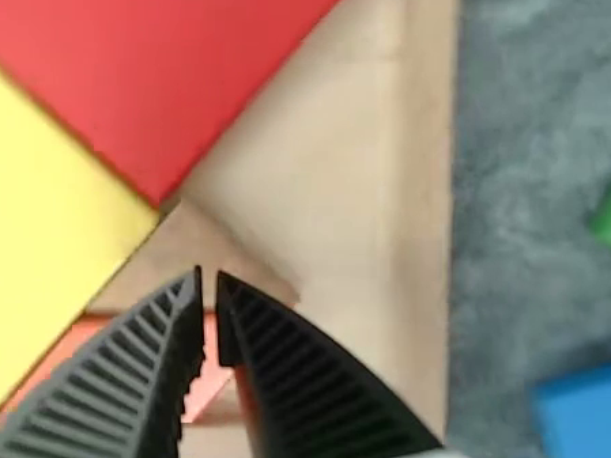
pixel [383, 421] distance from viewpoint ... 0.09 m.
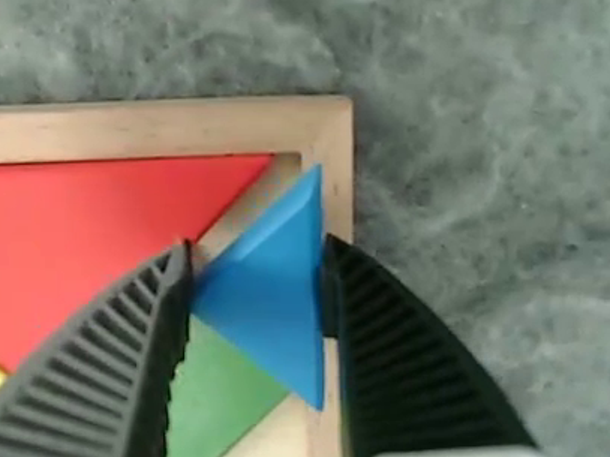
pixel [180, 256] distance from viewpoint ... 0.12 m.
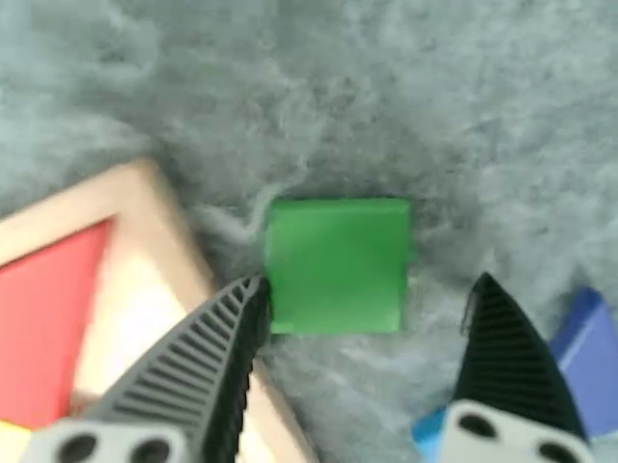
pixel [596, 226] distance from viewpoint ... 0.11 m.
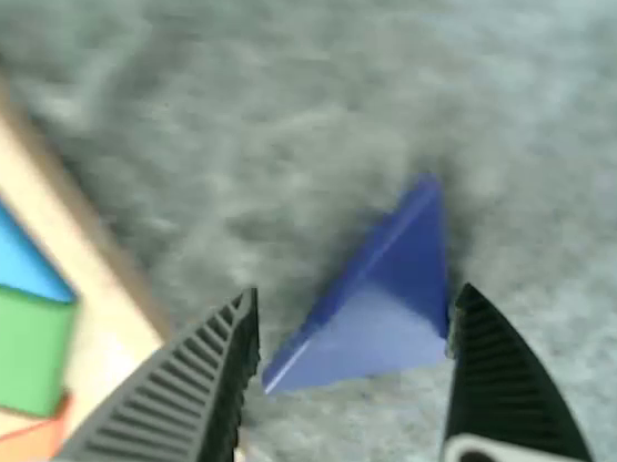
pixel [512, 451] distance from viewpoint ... 0.07 m.
